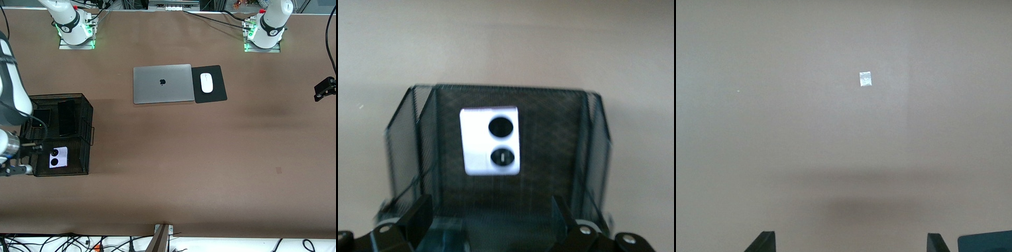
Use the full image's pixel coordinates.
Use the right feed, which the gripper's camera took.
From the fingertips, how far forward (along the gripper axis) is the small pale marker located at 865,78? Give it in m. Digits only.
0.40
Please report the up or down distance, in the wrist camera image, between the gripper's pointing line and the small pale marker located at 865,78. Give it in m.
up by 0.16
